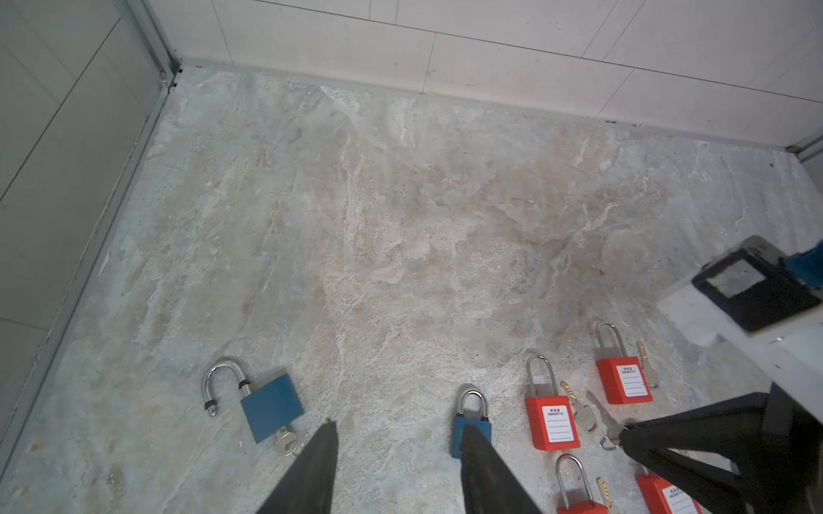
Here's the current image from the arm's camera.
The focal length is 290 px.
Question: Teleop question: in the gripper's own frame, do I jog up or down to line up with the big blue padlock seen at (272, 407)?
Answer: down

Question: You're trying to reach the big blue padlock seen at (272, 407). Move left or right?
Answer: left

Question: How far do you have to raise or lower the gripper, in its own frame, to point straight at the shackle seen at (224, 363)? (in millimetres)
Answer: down 108 millimetres

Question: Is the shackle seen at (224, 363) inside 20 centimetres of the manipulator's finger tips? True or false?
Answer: false

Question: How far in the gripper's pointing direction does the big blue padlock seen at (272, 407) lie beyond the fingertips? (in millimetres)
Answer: 122 millimetres

